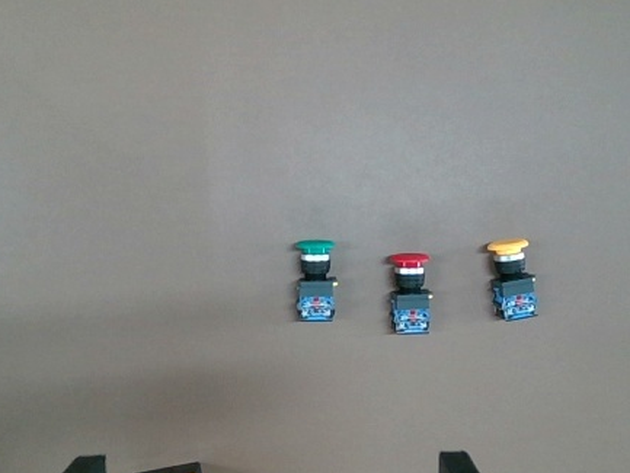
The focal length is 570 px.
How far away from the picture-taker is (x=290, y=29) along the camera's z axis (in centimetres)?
56.2

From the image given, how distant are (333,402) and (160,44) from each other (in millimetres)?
397

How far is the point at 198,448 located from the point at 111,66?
393 mm

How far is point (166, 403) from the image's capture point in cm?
56.4

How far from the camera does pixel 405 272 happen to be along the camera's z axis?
1.789 feet

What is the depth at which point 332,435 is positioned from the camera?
57.3cm

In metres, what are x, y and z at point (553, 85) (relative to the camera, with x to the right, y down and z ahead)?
(0.241, -0.153, 0.575)

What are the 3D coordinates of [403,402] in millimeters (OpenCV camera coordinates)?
(91, 172, 576)

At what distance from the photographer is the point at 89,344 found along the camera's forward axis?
1.836 ft

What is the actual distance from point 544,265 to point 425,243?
12.7 cm

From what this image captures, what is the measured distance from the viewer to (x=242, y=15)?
0.559 meters

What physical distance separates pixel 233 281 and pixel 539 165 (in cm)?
33.2

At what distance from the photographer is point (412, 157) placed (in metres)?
0.571

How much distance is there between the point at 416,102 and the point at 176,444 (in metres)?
0.423

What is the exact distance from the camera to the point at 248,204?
0.564 metres

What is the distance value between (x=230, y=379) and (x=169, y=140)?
0.247 m

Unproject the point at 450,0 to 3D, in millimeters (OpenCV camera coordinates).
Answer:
(134, -234, 568)

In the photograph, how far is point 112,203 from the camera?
55.8 cm
